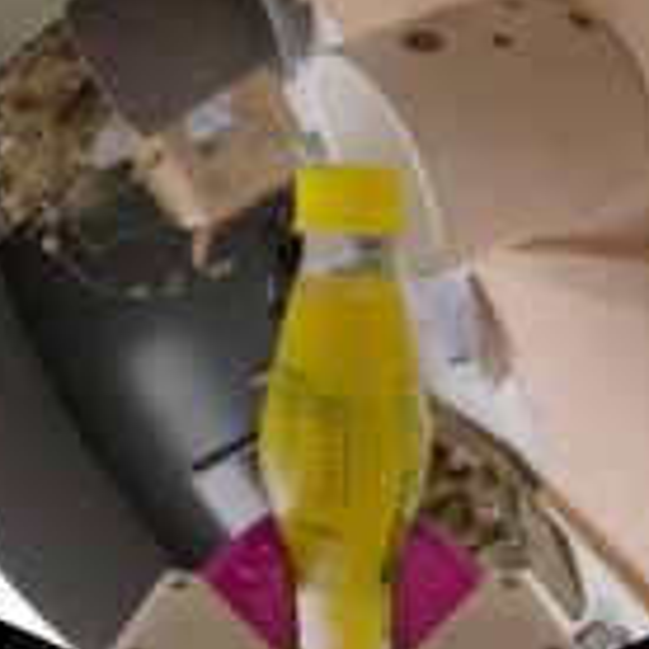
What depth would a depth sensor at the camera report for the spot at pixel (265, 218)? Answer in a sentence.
The camera's distance to the spot at pixel (265, 218) comes out to 188 cm.

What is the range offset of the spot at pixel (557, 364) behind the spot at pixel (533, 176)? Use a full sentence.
From the camera, the spot at pixel (557, 364) is more distant than the spot at pixel (533, 176) by 16 cm.

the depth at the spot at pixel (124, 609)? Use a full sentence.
From the viewpoint of this photo, the spot at pixel (124, 609) is 190 cm away.

